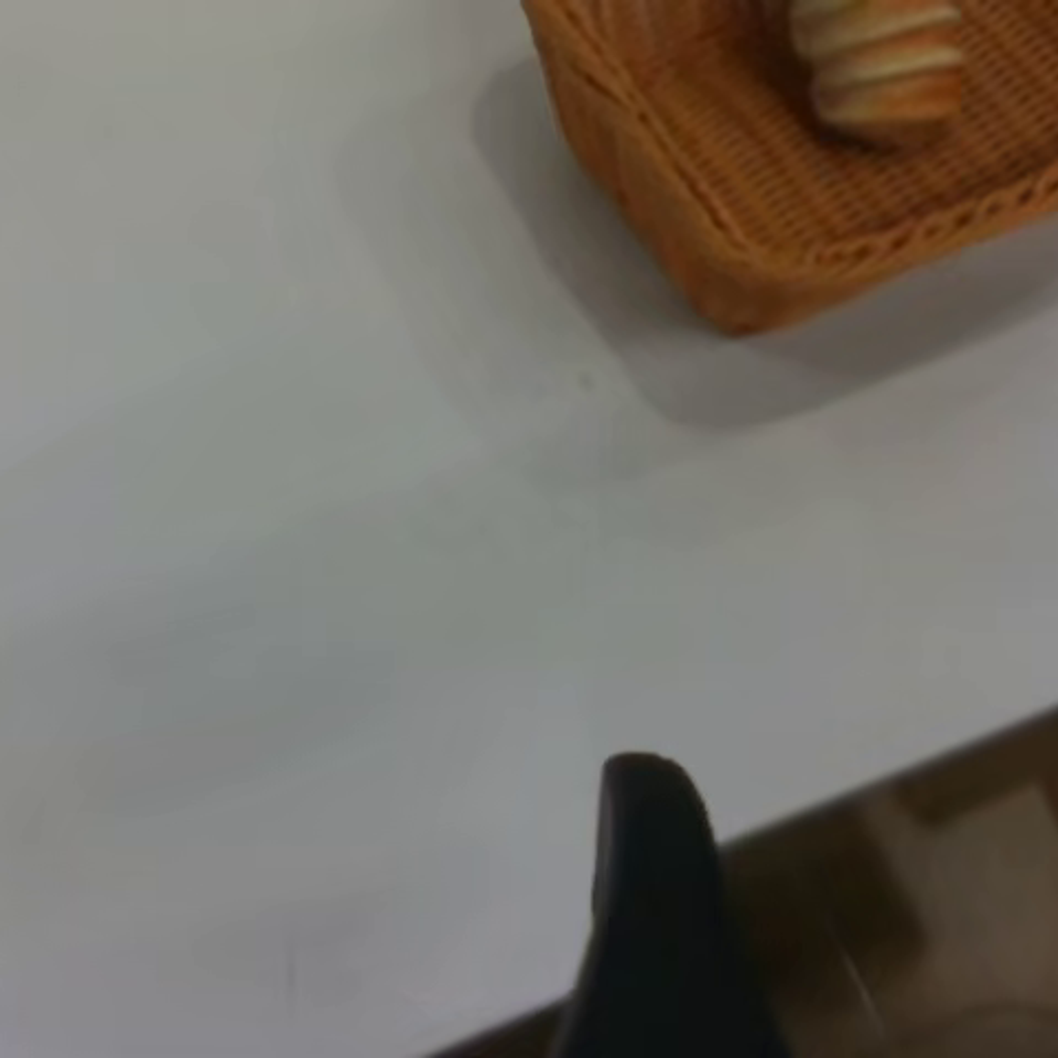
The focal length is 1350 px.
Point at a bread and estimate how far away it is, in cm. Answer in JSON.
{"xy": [884, 62], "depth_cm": 51.3}
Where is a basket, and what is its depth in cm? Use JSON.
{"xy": [728, 219], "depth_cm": 44.3}
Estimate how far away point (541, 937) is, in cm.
43.4
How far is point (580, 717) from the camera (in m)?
0.47
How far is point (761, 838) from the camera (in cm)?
44.8
